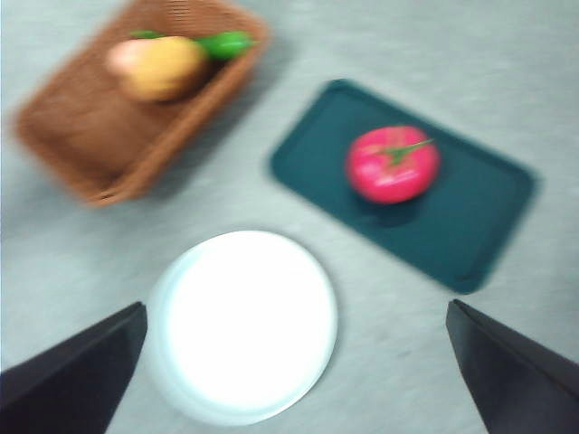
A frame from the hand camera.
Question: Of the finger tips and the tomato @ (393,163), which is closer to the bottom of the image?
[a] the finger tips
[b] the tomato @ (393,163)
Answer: a

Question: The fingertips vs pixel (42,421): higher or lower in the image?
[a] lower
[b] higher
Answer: b

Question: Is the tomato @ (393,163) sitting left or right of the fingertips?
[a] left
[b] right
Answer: b

